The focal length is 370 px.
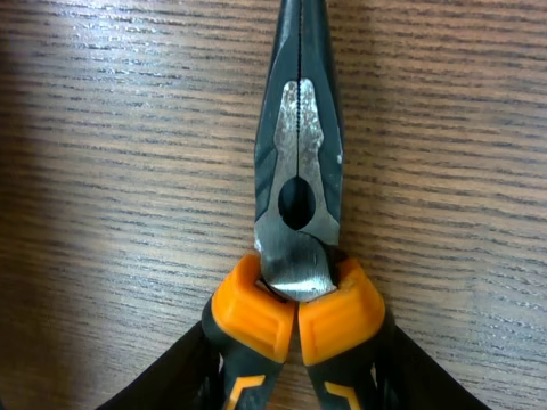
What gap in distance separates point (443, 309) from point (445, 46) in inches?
2.37

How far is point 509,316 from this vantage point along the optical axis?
3.33 inches

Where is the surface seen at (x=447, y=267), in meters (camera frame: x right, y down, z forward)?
(0.041, 0.015, 0.084)

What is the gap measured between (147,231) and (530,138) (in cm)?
9.2

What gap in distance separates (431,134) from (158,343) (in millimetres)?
96

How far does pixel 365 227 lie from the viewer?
0.279ft

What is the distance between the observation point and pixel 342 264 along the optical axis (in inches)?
3.20

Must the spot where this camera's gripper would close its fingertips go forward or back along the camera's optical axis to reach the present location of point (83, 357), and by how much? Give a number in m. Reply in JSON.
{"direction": "forward", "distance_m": 0.029}

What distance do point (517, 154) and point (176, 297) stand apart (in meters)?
0.092

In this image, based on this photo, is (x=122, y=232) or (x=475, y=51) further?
(x=122, y=232)

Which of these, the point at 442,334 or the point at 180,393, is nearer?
the point at 180,393

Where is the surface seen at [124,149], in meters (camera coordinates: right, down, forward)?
(-0.036, -0.013, 0.092)

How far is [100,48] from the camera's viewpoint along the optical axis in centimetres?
8.4

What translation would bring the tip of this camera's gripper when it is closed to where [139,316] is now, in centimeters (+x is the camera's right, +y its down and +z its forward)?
(-4.5, -0.2, 1.7)

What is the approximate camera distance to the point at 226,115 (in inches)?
3.27

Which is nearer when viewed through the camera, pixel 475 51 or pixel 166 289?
pixel 475 51

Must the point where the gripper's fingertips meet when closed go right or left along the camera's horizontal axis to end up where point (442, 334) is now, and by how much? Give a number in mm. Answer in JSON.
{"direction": "right", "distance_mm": 37}

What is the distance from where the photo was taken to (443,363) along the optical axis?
0.307 feet

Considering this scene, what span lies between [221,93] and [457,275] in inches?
2.68

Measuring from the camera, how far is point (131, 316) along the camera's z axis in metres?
0.112

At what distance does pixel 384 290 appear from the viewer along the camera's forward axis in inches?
3.53

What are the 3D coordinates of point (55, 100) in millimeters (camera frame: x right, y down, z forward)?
(-52, -25, 92)

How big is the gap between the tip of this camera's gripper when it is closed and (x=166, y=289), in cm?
3.9

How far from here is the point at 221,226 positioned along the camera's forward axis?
9.4 centimetres

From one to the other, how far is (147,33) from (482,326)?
10.3 centimetres
